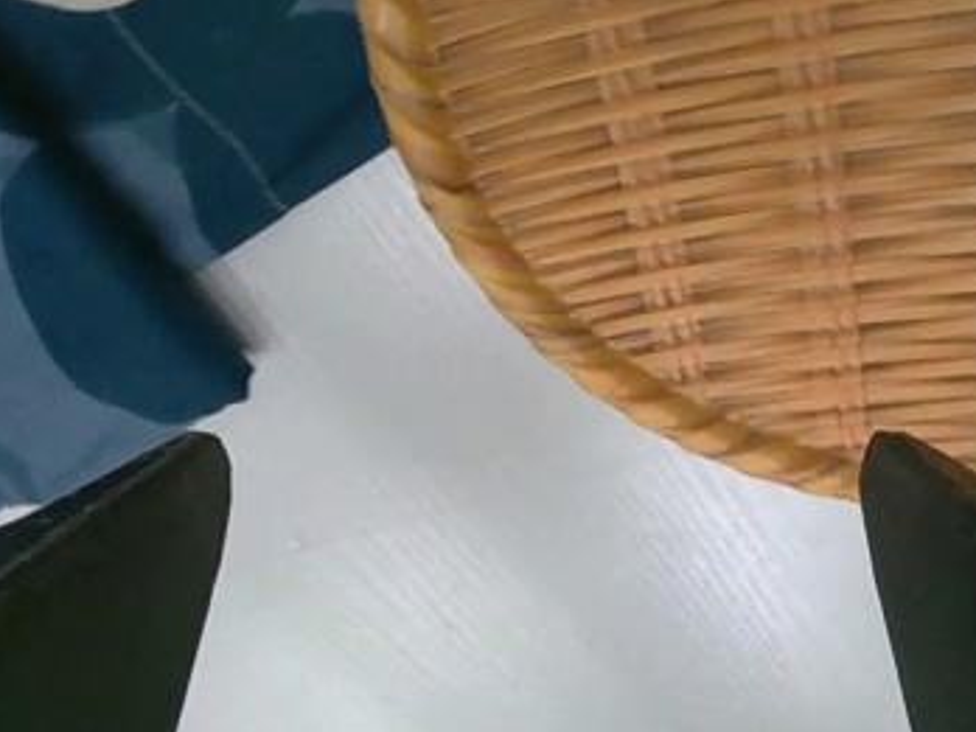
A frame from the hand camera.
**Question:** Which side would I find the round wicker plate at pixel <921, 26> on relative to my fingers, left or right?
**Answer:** Right

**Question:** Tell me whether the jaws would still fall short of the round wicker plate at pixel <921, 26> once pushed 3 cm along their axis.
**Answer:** Yes

